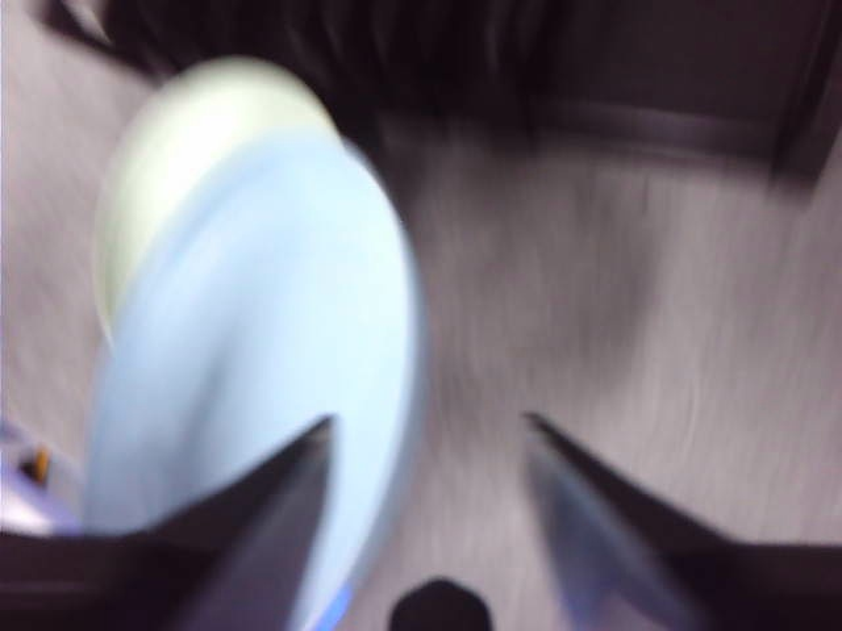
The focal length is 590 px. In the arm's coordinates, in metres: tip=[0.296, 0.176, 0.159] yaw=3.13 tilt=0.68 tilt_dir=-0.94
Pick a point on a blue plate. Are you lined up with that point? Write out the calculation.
Blue plate: pixel (263, 381)
Where the gripper would land, going straight down: (578, 420)
Error right in the picture ≈ -0.102 m
Error up in the picture ≈ 0.014 m
Picture right, in the arm's axes = (cos(yaw), sin(yaw)) = (cos(3.13), sin(3.13)) = (-1.000, 0.012)
Picture up, in the arm's axes = (-sin(yaw), cos(yaw)) = (-0.012, -1.000)
Move = error right · picture right + error up · picture up = -0.102 · (-1.000, 0.012) + 0.014 · (-0.012, -1.000) = (0.102, -0.015) m
New position = tip + move = (0.296, 0.176) + (0.102, -0.015) = (0.398, 0.161) m
Length of the move = √(0.102² + (-0.015)²) = 0.103 m
Lined up (within 0.02 m)? 0.103 ≥ 0.02, so no
